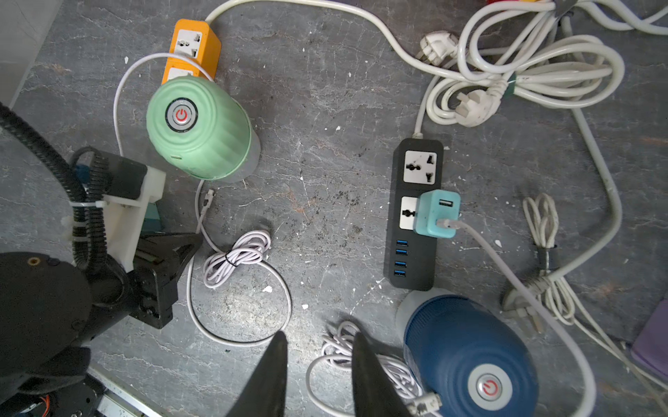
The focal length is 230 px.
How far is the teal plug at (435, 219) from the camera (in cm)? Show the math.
Actual span ≈ 4.1 cm
Endpoints: (432, 236), (441, 190)
Span in pixels = sqrt((441 - 432)^2 + (236 - 190)^2) = 47 px
Distance from the camera = focal length * actual span / span in pixels = 230 * 4.1 / 47 = 20.1 cm
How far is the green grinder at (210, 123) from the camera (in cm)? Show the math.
Actual span ≈ 7.8 cm
Endpoints: (174, 165), (233, 99)
Span in pixels = sqrt((233 - 174)^2 + (165 - 99)^2) = 89 px
Distance from the camera = focal length * actual span / span in pixels = 230 * 7.8 / 89 = 20.2 cm
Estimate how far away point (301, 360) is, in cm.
29.1
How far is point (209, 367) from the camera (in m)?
0.301
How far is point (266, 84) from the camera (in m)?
0.319
